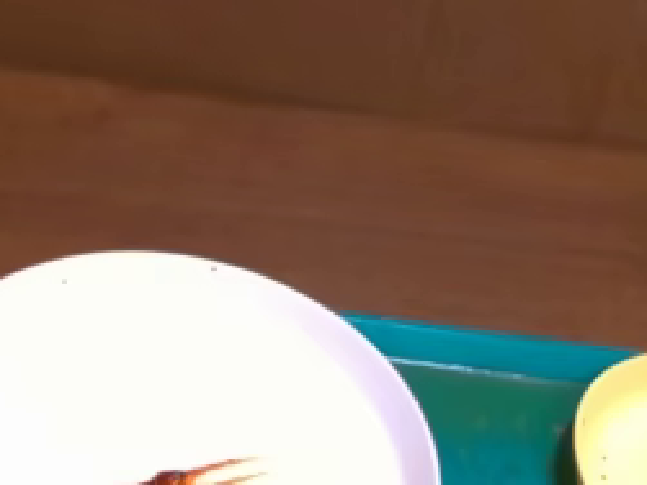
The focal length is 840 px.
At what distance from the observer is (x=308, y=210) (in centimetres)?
49.1

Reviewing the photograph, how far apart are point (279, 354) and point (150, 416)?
0.061 meters

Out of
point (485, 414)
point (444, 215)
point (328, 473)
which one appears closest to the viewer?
point (328, 473)

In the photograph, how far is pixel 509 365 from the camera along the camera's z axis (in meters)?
0.390

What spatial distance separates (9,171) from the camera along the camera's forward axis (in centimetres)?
46.9

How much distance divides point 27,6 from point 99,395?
1.185 ft

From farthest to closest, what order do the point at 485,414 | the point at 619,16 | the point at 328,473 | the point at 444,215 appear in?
1. the point at 619,16
2. the point at 444,215
3. the point at 485,414
4. the point at 328,473

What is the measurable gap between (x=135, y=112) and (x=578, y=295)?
306 millimetres

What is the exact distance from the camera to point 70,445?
292 millimetres

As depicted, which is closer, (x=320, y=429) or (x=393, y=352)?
(x=320, y=429)

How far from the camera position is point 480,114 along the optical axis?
64.1 centimetres

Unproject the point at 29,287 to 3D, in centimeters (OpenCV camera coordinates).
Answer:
(-11.3, 1.7, 31.9)

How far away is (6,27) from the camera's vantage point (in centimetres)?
57.7

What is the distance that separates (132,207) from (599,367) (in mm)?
255

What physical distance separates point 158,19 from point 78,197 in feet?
0.595

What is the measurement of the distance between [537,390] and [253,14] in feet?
1.108

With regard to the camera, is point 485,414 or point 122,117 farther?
point 122,117

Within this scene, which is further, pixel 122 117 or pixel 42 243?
pixel 122 117

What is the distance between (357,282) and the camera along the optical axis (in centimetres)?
43.7

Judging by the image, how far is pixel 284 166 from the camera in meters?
0.530

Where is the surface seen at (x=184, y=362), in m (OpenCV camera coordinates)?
(-0.056, 0.048, 0.336)

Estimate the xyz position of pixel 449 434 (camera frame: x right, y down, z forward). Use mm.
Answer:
(52, 79, 349)

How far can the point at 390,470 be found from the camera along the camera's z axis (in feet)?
1.003
